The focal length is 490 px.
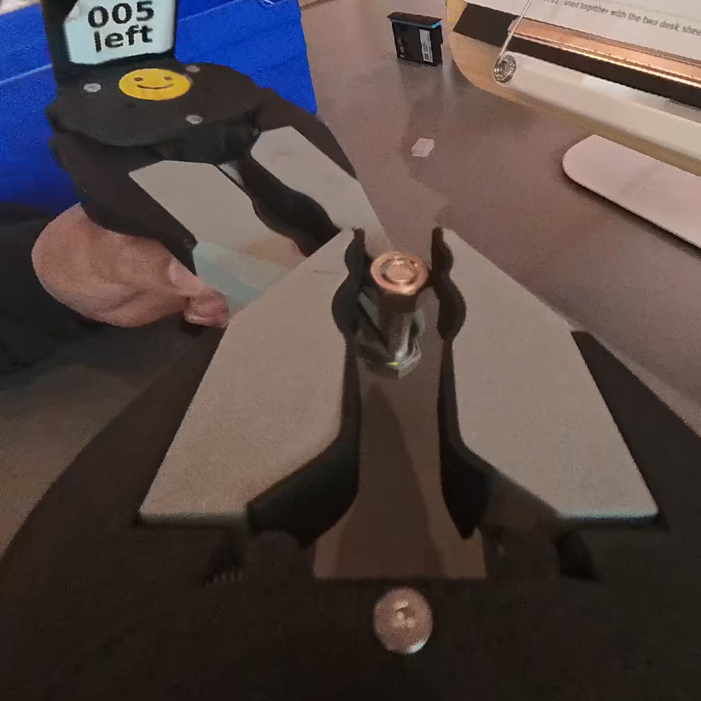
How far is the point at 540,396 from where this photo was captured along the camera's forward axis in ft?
0.262

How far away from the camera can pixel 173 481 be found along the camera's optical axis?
0.073 meters

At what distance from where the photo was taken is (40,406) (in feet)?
0.910

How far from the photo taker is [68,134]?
0.571 feet

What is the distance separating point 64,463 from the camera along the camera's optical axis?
0.826ft

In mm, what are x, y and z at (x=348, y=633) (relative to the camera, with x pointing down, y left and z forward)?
(27, -1, 54)

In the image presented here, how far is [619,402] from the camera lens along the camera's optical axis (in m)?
0.077

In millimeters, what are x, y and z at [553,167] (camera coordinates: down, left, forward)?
(-120, -135, 295)

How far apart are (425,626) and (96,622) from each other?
3.5 cm

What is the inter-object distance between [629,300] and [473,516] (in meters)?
0.193

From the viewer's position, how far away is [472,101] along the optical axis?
366 millimetres

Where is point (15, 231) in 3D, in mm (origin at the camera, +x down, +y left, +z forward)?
(-65, 170, 271)

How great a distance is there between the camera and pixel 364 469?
21.1cm

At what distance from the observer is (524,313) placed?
9.6 centimetres
